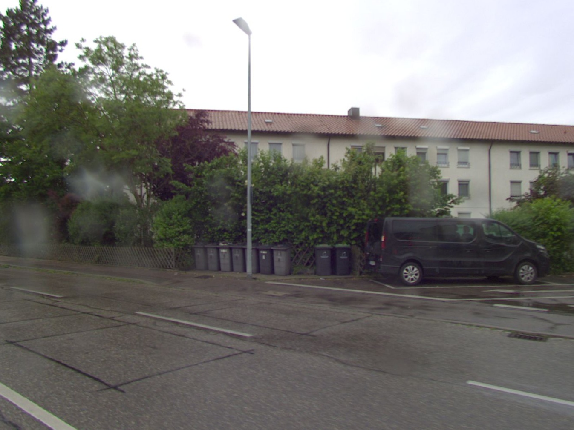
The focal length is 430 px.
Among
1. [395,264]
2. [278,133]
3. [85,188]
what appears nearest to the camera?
[395,264]

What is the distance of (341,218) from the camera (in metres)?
15.1

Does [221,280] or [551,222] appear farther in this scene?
[551,222]

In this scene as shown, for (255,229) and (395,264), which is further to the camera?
(255,229)

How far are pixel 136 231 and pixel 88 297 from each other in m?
4.13

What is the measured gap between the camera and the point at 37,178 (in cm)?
2522

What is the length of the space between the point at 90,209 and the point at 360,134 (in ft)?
72.5

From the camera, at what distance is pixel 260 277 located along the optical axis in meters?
14.4

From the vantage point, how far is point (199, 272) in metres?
16.0

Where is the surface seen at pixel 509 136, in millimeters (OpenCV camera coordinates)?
(19185, -6560, 37743)

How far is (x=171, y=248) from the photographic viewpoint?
52.8 ft

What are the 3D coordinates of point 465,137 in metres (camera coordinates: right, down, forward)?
(14.92, -6.30, 36.45)

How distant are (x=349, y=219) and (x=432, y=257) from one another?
3.36 metres

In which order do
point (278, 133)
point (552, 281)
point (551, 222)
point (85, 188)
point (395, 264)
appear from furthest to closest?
point (278, 133) → point (85, 188) → point (551, 222) → point (552, 281) → point (395, 264)

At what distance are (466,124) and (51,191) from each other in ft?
117

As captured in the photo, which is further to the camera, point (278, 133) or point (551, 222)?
point (278, 133)

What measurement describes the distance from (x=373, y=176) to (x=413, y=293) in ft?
17.8

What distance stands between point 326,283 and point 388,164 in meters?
6.24

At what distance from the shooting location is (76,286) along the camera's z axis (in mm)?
12074

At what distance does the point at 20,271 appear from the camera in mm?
17889

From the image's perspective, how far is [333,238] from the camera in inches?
599

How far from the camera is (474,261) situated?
12526 mm

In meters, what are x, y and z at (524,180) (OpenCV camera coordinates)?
(20.49, -2.87, 37.80)
